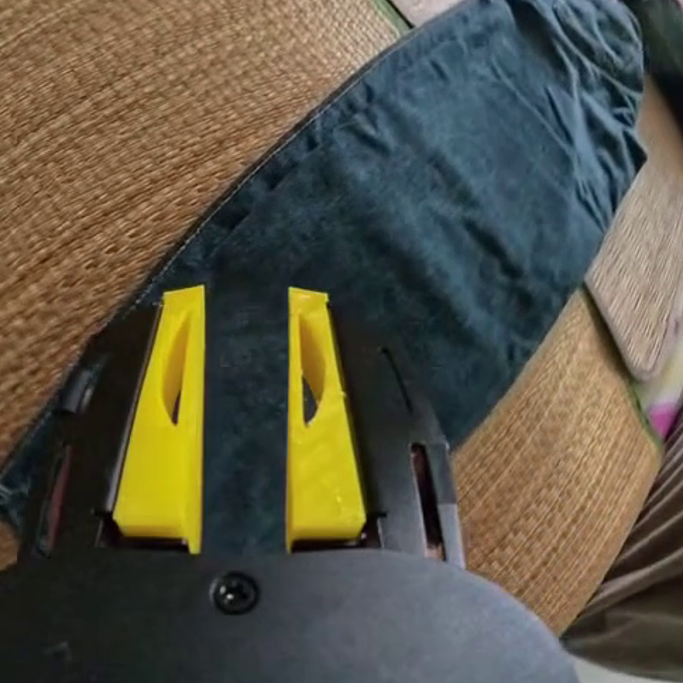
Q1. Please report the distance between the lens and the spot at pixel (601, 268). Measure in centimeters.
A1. 44 cm

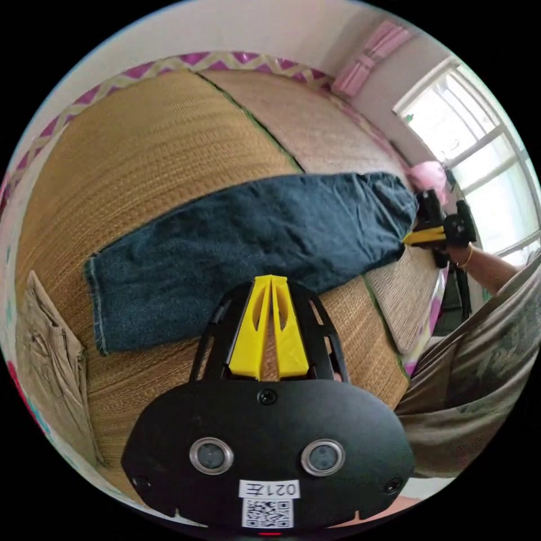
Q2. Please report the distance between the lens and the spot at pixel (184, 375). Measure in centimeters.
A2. 21 cm

